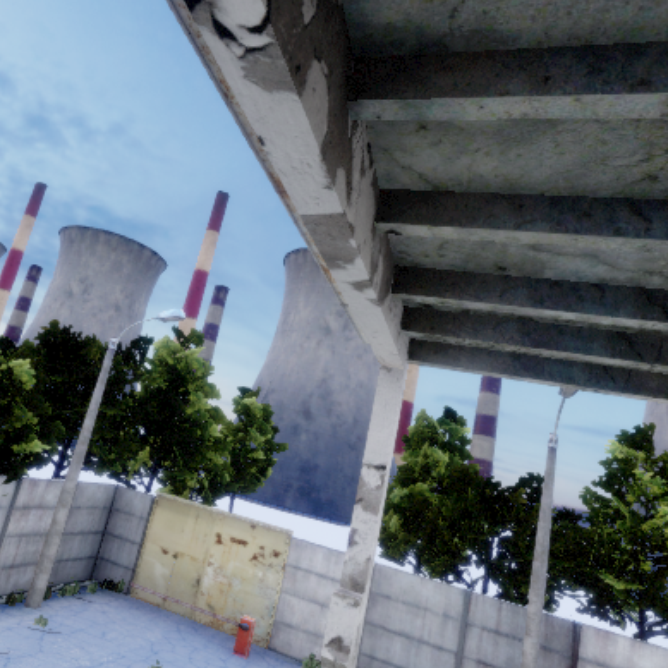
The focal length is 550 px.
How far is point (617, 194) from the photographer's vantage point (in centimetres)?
391

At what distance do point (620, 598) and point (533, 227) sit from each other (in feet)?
65.0

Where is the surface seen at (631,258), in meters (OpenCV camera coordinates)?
(2.23, -0.59, 4.60)

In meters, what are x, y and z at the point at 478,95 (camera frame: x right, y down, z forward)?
(0.70, -1.22, 2.91)

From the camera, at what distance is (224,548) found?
20.2 m

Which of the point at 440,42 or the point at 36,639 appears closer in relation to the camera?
the point at 440,42

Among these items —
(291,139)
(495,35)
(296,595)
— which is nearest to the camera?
(291,139)

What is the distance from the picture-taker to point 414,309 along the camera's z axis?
6344mm

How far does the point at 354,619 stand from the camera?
6.17 metres

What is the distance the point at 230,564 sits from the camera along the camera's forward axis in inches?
786

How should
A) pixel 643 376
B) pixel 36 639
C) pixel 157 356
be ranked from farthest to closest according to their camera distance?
pixel 157 356 → pixel 36 639 → pixel 643 376

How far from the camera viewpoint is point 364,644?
18434mm

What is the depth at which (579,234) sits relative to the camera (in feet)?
12.8

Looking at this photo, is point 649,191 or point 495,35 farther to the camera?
point 649,191

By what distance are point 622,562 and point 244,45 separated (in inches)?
901

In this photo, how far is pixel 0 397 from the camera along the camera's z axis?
16951 mm

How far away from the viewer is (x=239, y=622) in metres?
19.4

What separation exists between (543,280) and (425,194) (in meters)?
1.59

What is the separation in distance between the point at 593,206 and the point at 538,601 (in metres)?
16.2

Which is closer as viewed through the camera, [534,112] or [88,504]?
[534,112]

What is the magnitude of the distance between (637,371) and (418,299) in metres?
2.98

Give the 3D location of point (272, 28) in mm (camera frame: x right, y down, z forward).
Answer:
(-242, -1138, 2008)

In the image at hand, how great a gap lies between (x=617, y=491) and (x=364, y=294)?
68.6ft
